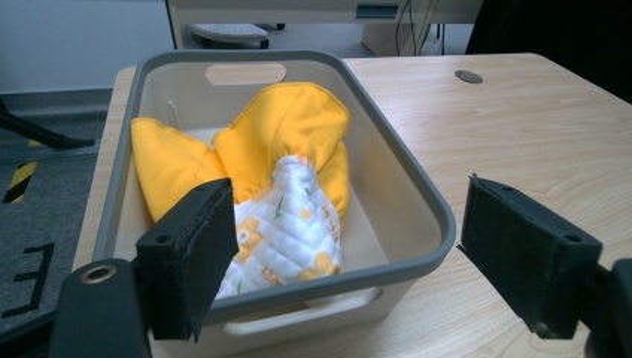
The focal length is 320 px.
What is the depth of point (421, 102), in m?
0.47
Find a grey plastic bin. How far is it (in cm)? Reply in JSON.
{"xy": [400, 230], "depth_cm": 24.7}
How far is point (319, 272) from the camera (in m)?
0.18
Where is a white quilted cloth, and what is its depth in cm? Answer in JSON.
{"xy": [288, 223], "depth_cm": 19.0}
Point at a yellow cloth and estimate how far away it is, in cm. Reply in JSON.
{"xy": [292, 121], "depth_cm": 23.0}
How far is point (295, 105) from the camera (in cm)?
24.1
